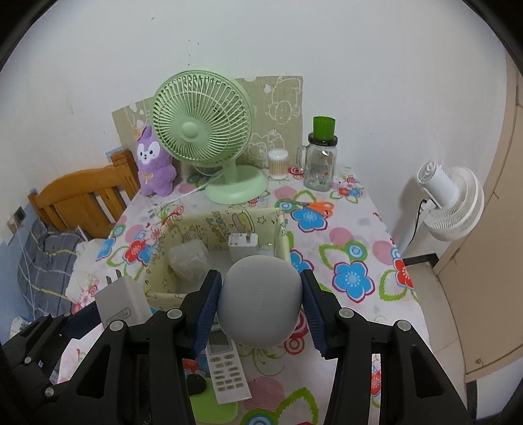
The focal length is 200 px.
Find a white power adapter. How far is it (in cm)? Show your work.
Location: (244, 245)
Edge pixels: (229, 248), (258, 245)
Apparent size = sqrt((258 - 229)^2 + (248 - 245)^2) = 29 px
Physical size ≈ 4.6 cm
Distance from the camera = focal length * physical size / apparent size = 200 * 4.6 / 29 = 31.7 cm
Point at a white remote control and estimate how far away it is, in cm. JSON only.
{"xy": [229, 382], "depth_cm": 19.4}
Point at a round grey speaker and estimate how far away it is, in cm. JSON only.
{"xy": [260, 297], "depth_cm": 10.4}
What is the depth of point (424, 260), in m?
1.054
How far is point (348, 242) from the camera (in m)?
0.378
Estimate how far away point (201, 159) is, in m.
0.386
